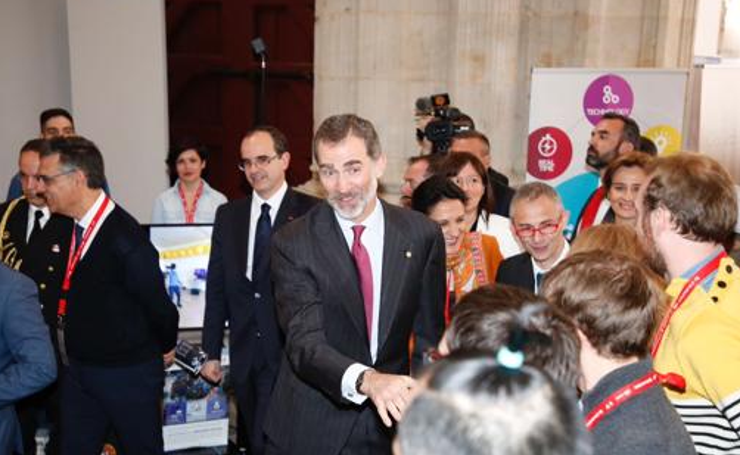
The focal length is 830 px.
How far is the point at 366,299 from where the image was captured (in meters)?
2.70

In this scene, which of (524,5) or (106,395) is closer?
(106,395)

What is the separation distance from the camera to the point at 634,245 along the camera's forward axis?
2.70 metres

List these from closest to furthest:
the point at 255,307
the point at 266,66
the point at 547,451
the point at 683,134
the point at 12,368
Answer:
the point at 547,451
the point at 12,368
the point at 255,307
the point at 683,134
the point at 266,66

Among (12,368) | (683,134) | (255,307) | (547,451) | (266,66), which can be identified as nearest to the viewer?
(547,451)

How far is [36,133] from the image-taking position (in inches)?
297

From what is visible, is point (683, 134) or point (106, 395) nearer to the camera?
point (106, 395)

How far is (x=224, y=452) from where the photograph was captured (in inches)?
157

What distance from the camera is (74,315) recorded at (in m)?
3.27

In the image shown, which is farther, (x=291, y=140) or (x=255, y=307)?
(x=291, y=140)

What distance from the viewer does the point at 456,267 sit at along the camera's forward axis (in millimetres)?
3574

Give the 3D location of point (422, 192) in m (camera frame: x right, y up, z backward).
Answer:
(0.22, 0.15, -3.50)

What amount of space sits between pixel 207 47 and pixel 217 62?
0.62ft

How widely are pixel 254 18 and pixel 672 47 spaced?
3654mm

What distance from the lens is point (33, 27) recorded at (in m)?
7.35

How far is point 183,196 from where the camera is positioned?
545 cm

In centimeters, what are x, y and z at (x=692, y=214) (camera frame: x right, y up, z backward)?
(84, 3, -218)

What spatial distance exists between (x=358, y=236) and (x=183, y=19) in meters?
5.80

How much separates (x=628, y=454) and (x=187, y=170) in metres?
4.23

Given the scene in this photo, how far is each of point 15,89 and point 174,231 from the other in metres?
3.91

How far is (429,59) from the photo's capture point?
245 inches

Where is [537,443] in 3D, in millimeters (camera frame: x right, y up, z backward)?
(221, -286, -1093)

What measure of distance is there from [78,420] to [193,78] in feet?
16.7
